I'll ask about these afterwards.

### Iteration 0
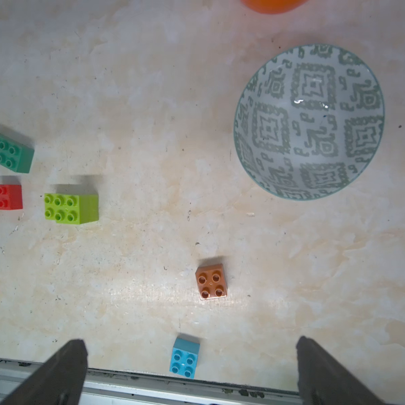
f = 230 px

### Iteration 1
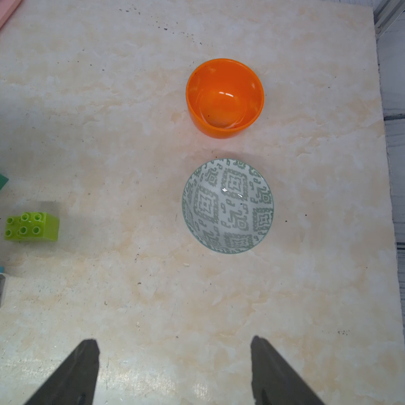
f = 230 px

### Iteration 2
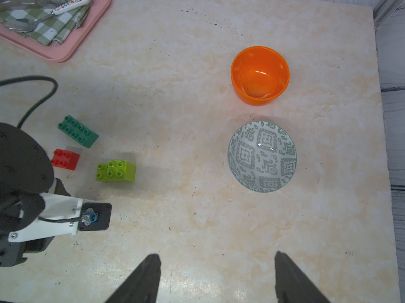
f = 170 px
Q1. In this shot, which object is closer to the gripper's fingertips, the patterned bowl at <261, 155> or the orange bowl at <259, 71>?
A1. the patterned bowl

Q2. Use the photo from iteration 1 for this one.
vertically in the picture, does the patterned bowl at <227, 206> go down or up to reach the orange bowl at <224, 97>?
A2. up

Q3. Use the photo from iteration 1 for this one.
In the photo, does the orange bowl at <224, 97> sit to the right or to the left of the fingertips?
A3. right

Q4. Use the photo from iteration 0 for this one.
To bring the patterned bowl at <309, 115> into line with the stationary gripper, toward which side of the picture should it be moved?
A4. left

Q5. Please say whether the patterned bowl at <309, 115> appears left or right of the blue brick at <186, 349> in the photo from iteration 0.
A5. right

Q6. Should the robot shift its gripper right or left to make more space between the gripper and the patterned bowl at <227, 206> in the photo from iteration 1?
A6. left

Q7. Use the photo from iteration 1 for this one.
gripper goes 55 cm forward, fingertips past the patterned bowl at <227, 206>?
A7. yep

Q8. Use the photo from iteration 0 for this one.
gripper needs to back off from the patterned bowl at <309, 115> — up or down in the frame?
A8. down

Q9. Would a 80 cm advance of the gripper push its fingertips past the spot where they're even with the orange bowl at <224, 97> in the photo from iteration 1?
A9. yep

